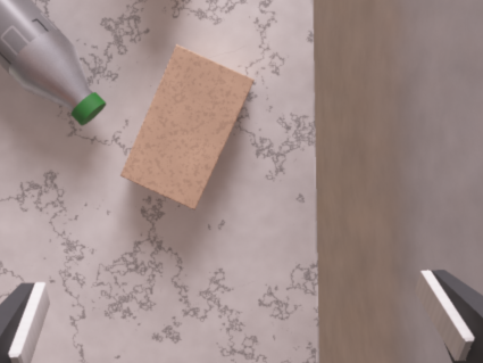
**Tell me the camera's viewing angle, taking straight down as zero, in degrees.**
10 degrees

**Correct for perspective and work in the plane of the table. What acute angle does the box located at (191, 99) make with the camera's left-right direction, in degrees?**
65 degrees

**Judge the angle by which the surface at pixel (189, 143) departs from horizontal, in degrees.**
0 degrees

